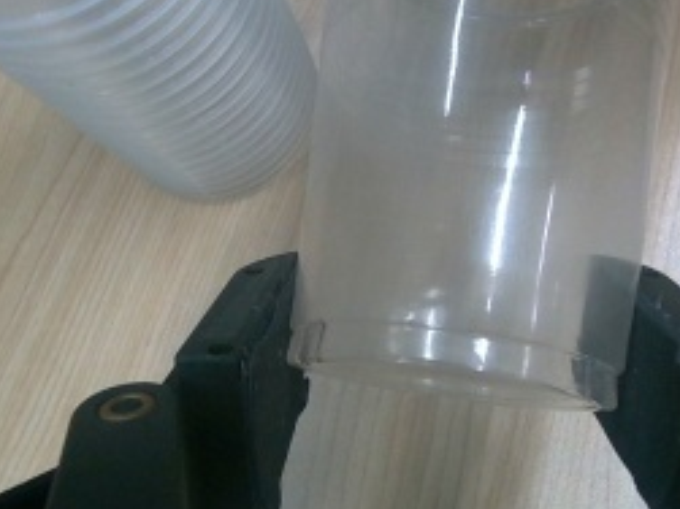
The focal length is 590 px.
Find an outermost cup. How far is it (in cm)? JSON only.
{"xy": [483, 134], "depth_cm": 7.8}
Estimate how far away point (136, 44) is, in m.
0.121
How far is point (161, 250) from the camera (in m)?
0.195
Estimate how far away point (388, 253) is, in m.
0.080
